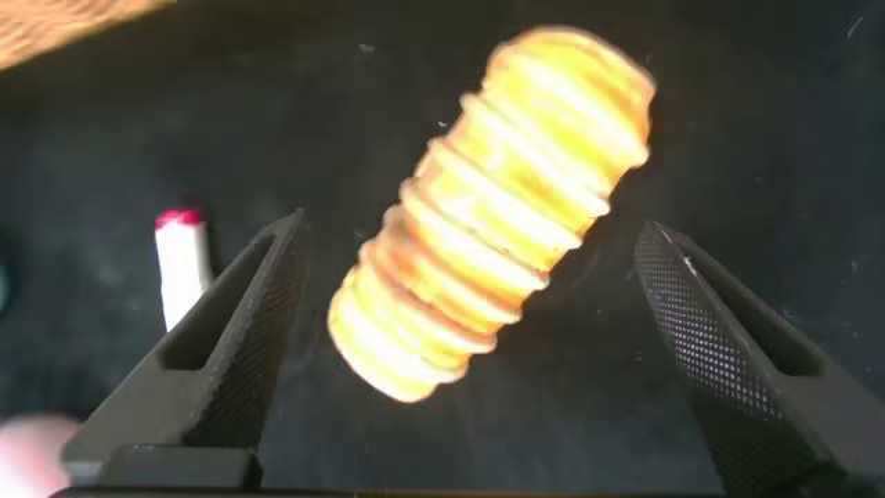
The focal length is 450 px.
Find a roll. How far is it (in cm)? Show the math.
Position in the image: (498, 208)
Endpoints: (373, 386), (611, 47)
Apparent span = sqrt((611 - 373)^2 + (386 - 47)^2) = 414 px
Actual span: about 14.1 cm
Depth = focal length * actual span / apparent span = 450 * 14.1 / 414 = 15.3 cm
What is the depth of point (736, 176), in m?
0.18
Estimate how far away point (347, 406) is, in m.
0.22
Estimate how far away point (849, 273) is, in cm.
18.3
